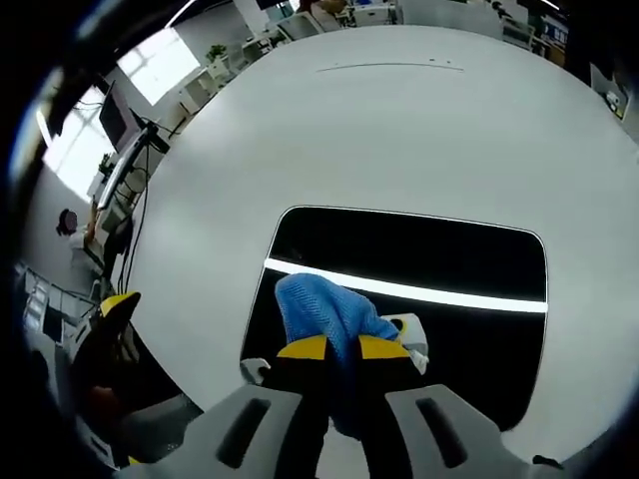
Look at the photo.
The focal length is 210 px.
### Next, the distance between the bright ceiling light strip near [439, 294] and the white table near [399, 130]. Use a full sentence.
The direct distance between the bright ceiling light strip near [439, 294] and the white table near [399, 130] works out to 16.8 cm.

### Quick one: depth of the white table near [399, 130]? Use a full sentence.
Along the camera's viewing axis, the white table near [399, 130] is 19.0 cm out.

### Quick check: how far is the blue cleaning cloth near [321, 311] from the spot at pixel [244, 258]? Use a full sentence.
The Euclidean distance from the blue cleaning cloth near [321, 311] to the spot at pixel [244, 258] measures 10.8 cm.

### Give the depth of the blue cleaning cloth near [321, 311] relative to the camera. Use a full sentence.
Relative to the camera, the blue cleaning cloth near [321, 311] sits at a depth of 10.4 cm.

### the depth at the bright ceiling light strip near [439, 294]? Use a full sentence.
In camera coordinates, the bright ceiling light strip near [439, 294] has a depth of 12.1 cm.

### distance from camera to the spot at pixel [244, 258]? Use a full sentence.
The spot at pixel [244, 258] has a depth from the camera of 18.0 cm.

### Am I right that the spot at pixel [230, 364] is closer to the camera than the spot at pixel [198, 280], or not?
Yes

